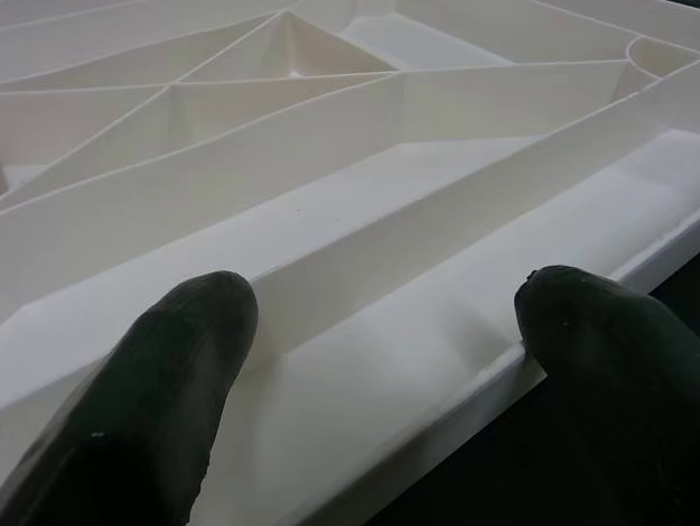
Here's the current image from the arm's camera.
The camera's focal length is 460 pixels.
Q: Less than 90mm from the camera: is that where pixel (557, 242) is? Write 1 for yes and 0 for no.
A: 0
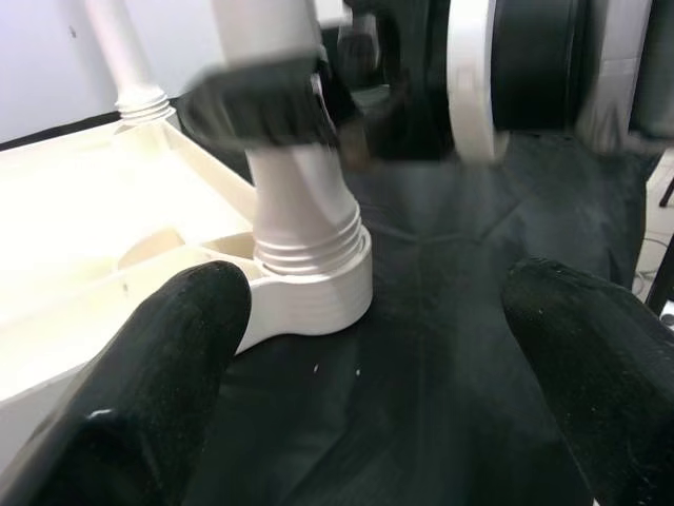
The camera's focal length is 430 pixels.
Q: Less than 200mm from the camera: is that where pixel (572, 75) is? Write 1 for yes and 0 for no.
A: 1
